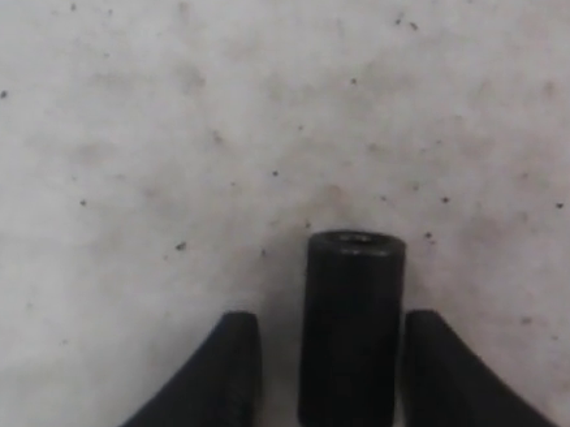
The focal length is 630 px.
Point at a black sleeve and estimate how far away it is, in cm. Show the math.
Pixel: (353, 332)
Edge pixels: (303, 332), (399, 339)
Size in the image = √((399 − 303)² + (339 − 332)²) = 96 px
Real size ≈ 1.7 cm
Distance = focal length × real size / size in the image = 630 × 1.7 / 96 = 11.2 cm
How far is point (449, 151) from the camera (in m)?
0.122
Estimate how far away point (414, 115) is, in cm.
12.0
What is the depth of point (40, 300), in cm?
11.7
